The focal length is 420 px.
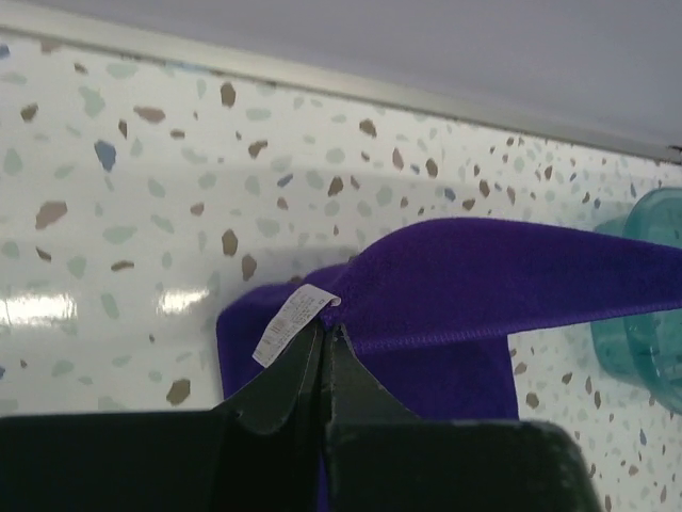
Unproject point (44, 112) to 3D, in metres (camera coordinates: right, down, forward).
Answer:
(-0.201, -0.097, 0.272)

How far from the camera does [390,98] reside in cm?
40.5

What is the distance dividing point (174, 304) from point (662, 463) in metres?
0.631

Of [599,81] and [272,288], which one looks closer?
[272,288]

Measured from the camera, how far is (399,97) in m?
0.409

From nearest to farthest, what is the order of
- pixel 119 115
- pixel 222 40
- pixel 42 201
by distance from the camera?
1. pixel 42 201
2. pixel 119 115
3. pixel 222 40

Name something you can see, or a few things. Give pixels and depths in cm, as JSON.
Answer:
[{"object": "white care label", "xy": [295, 323], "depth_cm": 13.7}]

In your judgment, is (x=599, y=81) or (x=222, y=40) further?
(x=599, y=81)

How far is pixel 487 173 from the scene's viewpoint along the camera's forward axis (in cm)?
44.9

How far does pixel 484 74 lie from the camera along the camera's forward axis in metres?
0.413

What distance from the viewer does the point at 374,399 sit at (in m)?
0.080

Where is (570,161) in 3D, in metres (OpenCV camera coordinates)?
(0.280, -0.123, 0.518)

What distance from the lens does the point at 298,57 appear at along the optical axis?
0.361m

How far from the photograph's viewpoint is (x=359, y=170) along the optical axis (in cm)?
37.7

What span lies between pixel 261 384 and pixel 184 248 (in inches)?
9.42

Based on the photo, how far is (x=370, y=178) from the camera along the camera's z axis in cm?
38.1

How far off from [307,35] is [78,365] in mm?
295

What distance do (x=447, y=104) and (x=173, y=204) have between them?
0.296 metres
